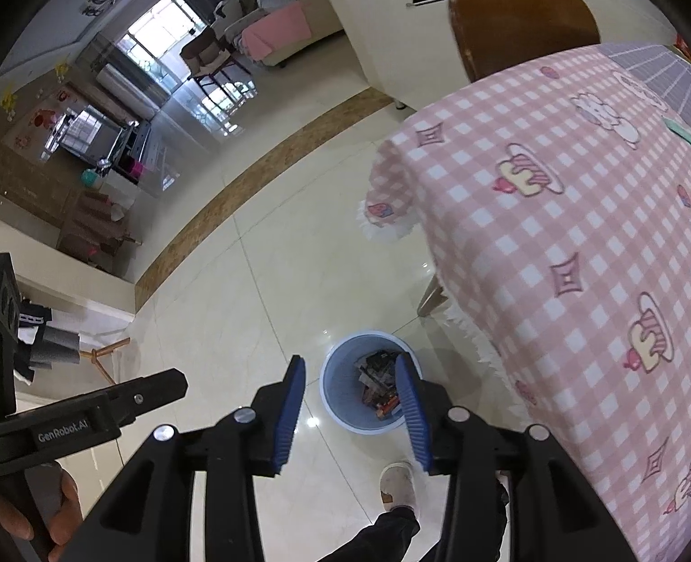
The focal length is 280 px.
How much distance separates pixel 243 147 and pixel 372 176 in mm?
1695

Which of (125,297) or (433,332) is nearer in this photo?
(433,332)

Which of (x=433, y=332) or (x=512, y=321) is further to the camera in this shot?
(x=433, y=332)

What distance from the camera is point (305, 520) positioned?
0.735m

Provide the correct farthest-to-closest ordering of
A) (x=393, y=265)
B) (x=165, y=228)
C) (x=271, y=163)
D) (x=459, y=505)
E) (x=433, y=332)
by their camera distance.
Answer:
(x=165, y=228) > (x=271, y=163) > (x=393, y=265) > (x=433, y=332) > (x=459, y=505)

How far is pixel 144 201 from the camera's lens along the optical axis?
211.3 centimetres

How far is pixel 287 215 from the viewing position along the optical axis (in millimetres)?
1213

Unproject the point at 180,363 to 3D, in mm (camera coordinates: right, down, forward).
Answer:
(-841, 412, 1186)

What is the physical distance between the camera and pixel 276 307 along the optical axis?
41.92 inches

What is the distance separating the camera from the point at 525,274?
0.137 metres

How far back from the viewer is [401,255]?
948 mm

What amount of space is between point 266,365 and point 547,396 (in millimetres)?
1006

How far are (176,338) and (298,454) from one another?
89.6cm

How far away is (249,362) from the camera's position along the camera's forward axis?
103.1cm

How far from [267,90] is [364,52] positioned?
3.976ft

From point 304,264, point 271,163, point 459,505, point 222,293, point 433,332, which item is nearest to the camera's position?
point 459,505

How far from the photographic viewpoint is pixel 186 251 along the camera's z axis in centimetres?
145.0

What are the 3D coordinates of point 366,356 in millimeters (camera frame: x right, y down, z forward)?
(61, 217, 781)

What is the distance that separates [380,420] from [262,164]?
1.405 metres

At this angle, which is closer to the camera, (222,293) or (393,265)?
(393,265)

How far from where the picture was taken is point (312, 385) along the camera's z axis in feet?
2.978

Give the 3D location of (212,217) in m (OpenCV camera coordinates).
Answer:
(-0.765, -0.368, 1.449)
